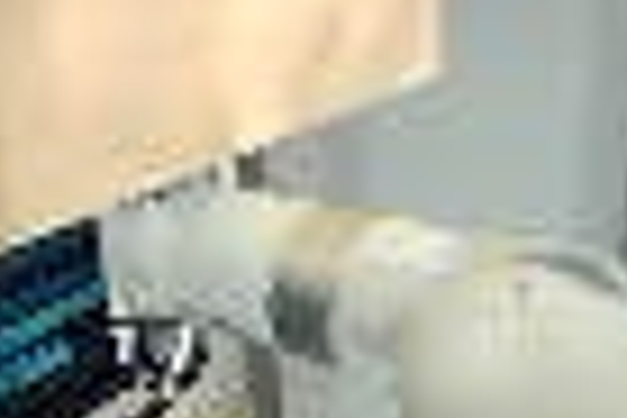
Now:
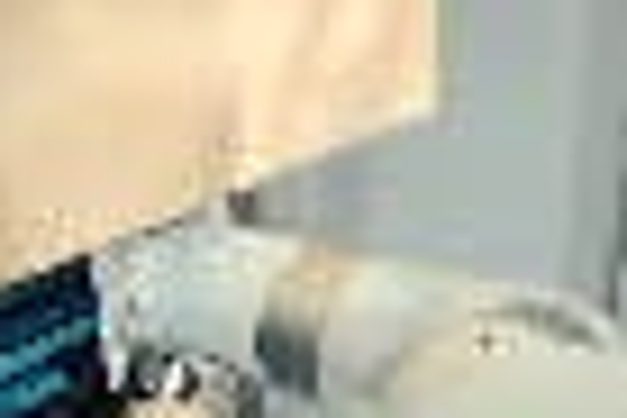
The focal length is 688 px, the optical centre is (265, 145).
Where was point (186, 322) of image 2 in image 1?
[194, 286]
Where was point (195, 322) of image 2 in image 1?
[203, 286]
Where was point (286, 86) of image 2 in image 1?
[290, 42]
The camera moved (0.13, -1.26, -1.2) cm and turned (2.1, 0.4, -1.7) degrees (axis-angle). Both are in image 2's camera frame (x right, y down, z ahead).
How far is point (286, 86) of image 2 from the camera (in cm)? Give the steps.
Same point in image 1: (290, 42)
Lens distortion: small
Corrected for the turn = (290, 42) rotated by (-2.1, -0.4, 1.7) degrees = (288, 68)
Parallax in y = 68 - 86 = -18 px
Pixels from centre = 68 - 145 = -77 px
Depth = (focal length × move down - pixels from centre × move ahead) / parallax = (688 × (-1.26) - (-77) × (-1.2)) / (-18) = (-866.88 - 92.4) / (-18) = -959.28 / (-18) = 53.3 cm
